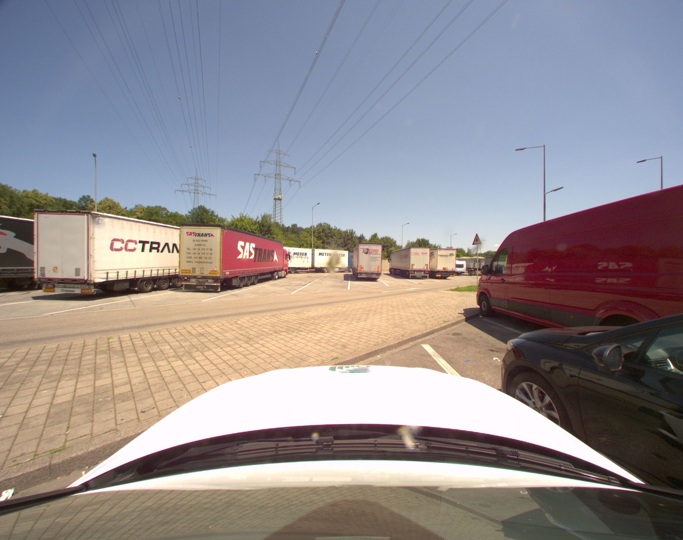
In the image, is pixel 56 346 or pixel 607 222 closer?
pixel 607 222

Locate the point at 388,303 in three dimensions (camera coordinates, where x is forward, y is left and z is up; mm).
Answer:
(10104, -1680, -1363)

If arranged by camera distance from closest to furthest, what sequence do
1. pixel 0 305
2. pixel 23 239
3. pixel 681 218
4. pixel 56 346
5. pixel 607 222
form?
1. pixel 681 218
2. pixel 607 222
3. pixel 56 346
4. pixel 0 305
5. pixel 23 239

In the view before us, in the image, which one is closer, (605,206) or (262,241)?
(605,206)

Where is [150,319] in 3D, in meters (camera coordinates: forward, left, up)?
(7.56, 5.78, -1.50)

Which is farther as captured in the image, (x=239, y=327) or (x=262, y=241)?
(x=262, y=241)

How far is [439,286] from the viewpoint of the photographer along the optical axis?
2033 cm

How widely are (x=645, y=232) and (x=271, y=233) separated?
45.8 m

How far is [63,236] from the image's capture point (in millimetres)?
11375

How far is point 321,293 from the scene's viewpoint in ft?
51.9

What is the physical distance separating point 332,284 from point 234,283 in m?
8.76

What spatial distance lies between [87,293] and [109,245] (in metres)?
2.31

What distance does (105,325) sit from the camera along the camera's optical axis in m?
6.98

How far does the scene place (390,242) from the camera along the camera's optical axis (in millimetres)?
71024

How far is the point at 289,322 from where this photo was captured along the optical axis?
262 inches

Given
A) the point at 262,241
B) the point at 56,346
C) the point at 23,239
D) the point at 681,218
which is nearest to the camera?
the point at 681,218

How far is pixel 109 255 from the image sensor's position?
40.2 feet

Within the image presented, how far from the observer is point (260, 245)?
21.3 meters

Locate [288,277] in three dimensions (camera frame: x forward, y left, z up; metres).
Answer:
(30.59, 6.90, -1.10)

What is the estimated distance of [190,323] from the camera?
22.9ft

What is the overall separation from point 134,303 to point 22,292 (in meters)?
9.16

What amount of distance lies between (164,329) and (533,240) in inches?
336

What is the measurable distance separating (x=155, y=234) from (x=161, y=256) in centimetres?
137
